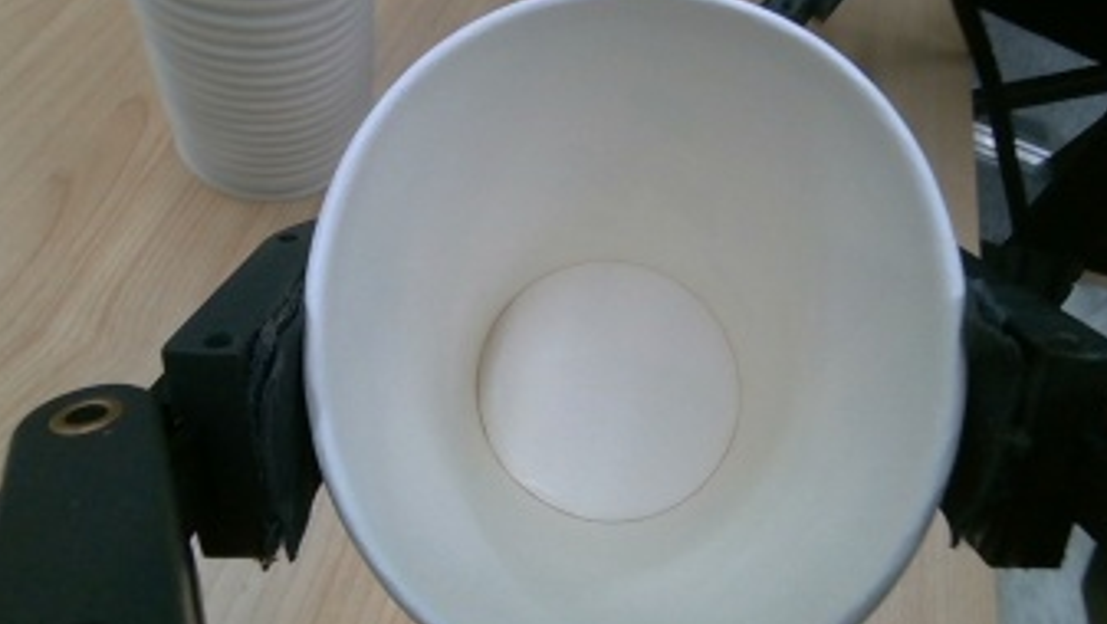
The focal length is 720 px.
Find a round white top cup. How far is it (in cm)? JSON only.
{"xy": [635, 270], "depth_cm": 13.0}
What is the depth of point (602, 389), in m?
0.12
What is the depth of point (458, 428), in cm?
10.7
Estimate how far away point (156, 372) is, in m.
0.22
